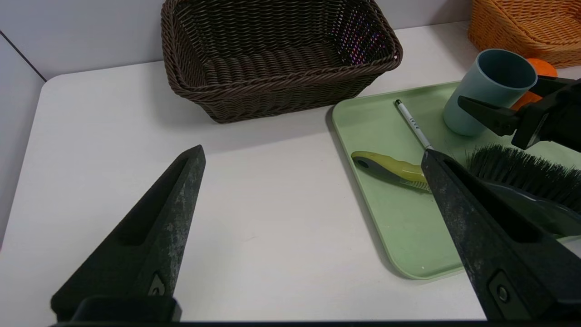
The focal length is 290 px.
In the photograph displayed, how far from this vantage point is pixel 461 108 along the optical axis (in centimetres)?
39.6

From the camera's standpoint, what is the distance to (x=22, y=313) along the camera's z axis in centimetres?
29.8

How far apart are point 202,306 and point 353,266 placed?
0.555ft

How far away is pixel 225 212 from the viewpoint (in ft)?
1.18

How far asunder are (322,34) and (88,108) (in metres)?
0.39

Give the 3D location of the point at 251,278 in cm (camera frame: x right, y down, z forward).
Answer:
(-4.3, 12.4, 32.1)

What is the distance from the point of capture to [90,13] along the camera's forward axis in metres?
0.41

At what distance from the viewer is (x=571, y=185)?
0.34 m

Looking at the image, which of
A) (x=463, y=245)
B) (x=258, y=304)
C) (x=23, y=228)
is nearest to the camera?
(x=463, y=245)

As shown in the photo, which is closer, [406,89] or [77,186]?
[77,186]

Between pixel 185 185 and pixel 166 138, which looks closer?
pixel 185 185

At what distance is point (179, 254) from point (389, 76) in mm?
484

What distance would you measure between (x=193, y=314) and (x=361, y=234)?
0.20m

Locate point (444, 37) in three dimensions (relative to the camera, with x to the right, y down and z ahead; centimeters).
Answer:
(29.6, -24.6, 55.9)

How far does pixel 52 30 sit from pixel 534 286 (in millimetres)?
574

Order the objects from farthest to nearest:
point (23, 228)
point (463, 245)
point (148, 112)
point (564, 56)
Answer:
point (564, 56)
point (148, 112)
point (23, 228)
point (463, 245)

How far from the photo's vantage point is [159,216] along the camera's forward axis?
8.1 centimetres

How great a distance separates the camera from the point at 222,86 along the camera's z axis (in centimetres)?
33.5

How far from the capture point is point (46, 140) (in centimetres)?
41.0

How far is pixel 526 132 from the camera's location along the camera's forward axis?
0.31m

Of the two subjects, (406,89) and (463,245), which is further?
(406,89)

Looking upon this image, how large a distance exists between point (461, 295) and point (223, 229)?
0.909ft

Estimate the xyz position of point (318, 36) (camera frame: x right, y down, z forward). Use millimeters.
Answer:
(49, -224, 507)
